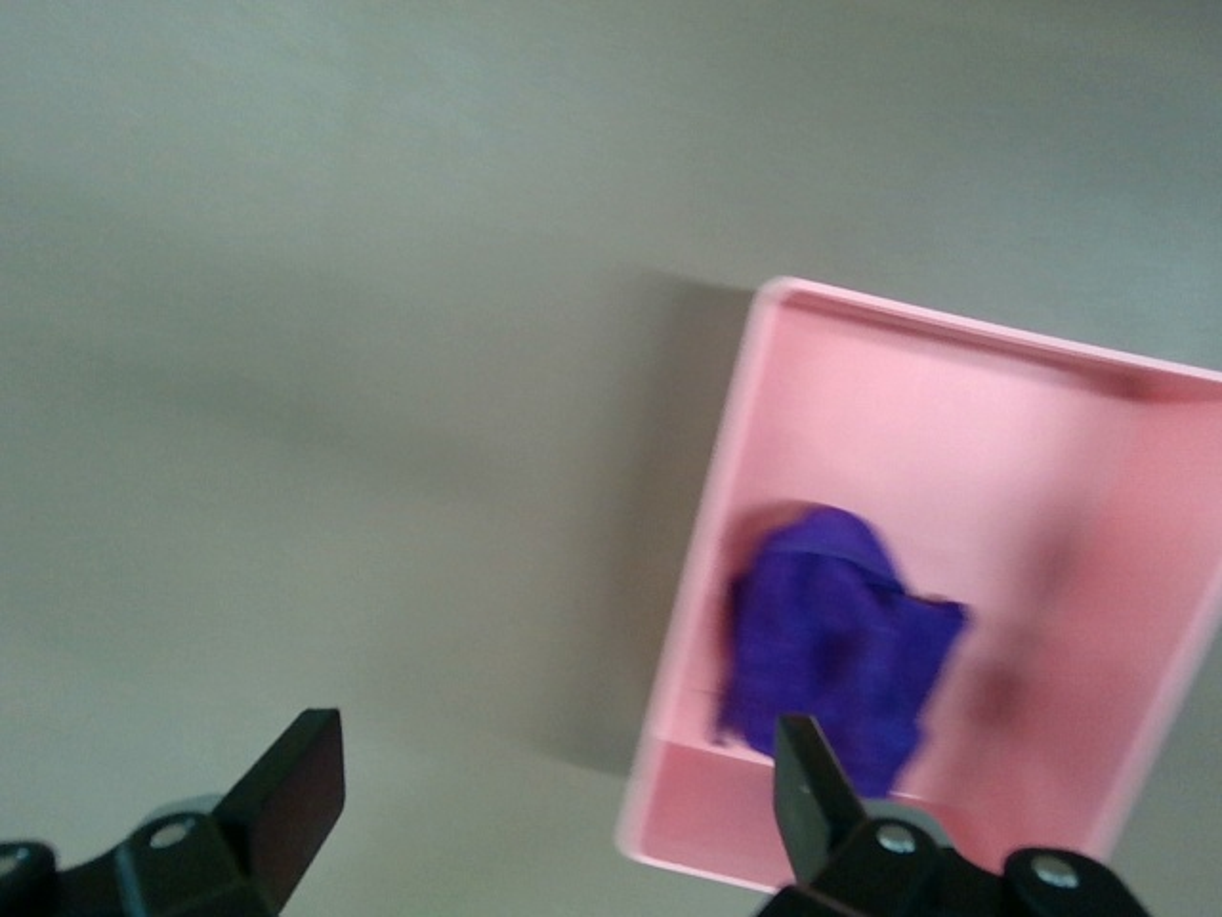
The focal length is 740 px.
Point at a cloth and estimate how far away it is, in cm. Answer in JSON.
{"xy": [837, 648], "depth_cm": 43.1}
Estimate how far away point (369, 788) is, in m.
0.54
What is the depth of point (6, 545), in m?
0.51
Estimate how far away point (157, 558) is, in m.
0.50
